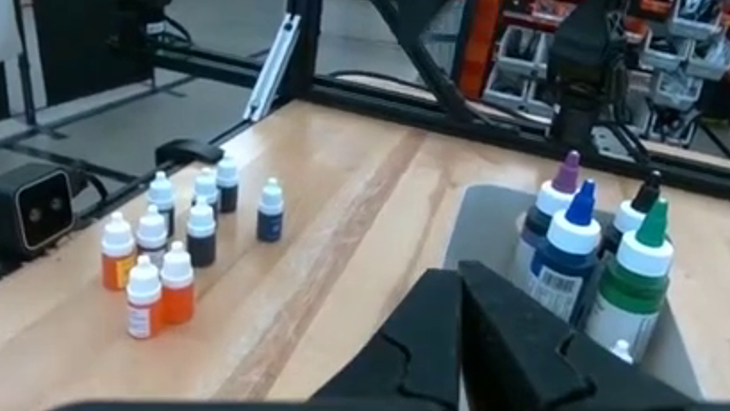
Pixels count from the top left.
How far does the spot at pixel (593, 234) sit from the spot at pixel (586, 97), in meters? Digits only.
0.413

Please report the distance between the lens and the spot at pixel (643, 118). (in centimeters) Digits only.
208.2

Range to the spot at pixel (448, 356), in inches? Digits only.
2.7

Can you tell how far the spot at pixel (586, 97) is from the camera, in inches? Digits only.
26.5

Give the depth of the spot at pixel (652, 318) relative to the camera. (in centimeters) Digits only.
31.4

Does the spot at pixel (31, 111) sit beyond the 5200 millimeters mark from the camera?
no

